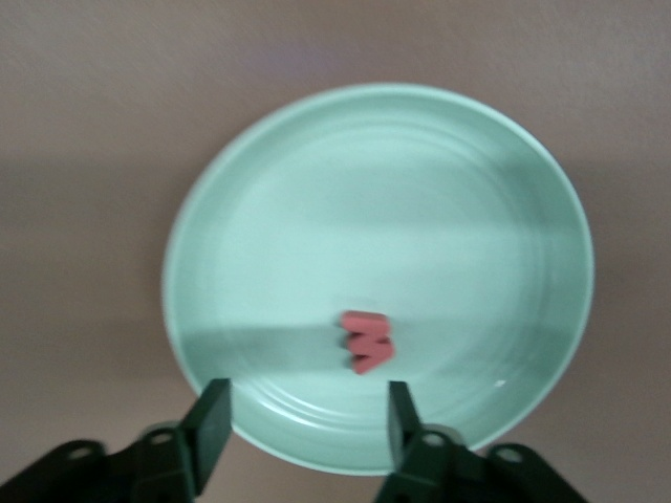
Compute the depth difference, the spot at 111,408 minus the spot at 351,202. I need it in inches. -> It's 1.5 inches deeper.
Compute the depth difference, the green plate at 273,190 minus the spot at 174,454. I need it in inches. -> It's 3.0 inches deeper.
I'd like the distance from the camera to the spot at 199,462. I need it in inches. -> Roughly 4.8 inches from the viewpoint.
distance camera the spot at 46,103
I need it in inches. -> It's 6.9 inches away.
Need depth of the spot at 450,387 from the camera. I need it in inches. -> 8.9 inches.
